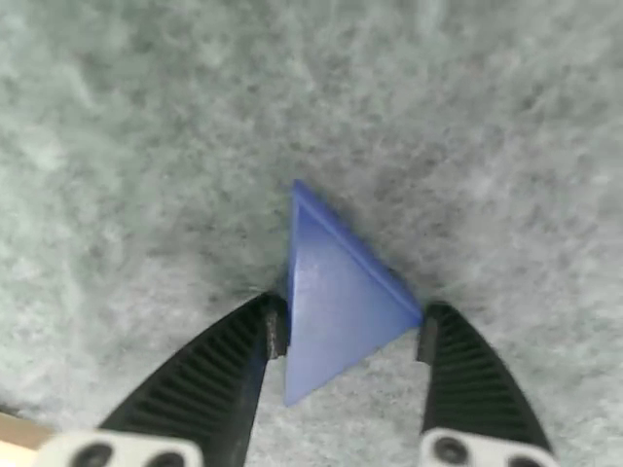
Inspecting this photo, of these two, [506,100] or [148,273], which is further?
[148,273]

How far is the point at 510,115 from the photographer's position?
9.4 cm

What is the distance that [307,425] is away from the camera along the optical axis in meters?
0.142

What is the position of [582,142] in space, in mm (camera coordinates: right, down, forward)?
(57, -20, 96)

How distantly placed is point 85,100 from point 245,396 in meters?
0.071

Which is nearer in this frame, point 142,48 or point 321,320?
point 142,48

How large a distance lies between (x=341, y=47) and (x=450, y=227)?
0.048 metres

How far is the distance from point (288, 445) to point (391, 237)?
0.278 feet

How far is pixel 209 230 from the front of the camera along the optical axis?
106 millimetres

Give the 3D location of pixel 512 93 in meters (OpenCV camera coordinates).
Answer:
(0.040, -0.029, 0.091)

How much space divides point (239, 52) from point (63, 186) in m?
0.052

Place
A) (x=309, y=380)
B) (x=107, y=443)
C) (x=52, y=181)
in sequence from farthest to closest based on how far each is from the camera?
(x=309, y=380) > (x=52, y=181) > (x=107, y=443)

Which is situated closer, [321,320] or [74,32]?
[74,32]

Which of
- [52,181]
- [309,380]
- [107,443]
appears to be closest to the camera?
[107,443]

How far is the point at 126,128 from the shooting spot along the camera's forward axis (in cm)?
9.5

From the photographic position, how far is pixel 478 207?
0.341ft

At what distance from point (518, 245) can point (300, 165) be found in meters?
0.057

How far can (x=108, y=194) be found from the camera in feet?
0.338

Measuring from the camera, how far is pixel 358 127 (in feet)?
0.312

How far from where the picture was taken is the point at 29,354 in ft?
0.417

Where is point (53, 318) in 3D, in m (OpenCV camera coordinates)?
(-0.073, 0.023, 0.121)

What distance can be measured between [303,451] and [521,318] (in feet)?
0.274

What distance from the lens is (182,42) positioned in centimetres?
8.7
